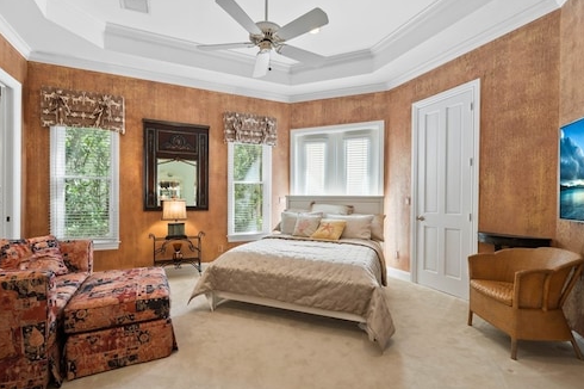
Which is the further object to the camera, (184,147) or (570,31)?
(184,147)

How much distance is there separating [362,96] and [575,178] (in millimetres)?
3259

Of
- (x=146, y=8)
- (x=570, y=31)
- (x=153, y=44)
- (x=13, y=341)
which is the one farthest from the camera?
(x=153, y=44)

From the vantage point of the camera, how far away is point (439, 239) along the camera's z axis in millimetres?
4096

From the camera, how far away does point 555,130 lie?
2.91 m

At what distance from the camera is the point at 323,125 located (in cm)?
550

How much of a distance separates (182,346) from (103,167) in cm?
305

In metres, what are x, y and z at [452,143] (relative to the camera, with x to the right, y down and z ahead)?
(1.99, -0.63, 3.95)

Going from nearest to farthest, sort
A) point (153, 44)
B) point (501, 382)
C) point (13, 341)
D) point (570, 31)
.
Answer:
point (13, 341)
point (501, 382)
point (570, 31)
point (153, 44)

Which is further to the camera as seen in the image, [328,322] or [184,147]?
[184,147]

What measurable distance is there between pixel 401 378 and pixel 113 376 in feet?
6.33

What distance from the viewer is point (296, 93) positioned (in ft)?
18.5

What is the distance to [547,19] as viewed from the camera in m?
3.00

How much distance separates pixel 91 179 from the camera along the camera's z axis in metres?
4.28

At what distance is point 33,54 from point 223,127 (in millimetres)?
2569

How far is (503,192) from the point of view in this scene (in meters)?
3.33

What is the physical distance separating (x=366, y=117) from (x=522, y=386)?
404 centimetres

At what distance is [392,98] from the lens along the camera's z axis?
4970 mm

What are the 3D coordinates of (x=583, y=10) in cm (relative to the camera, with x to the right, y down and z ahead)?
(232, -147, 259)

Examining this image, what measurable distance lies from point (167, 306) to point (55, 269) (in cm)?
129

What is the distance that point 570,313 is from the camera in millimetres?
2686

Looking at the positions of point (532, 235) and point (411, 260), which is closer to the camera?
point (532, 235)

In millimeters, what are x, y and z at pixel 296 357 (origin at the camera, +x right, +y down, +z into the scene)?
(28, 1241, 2356)
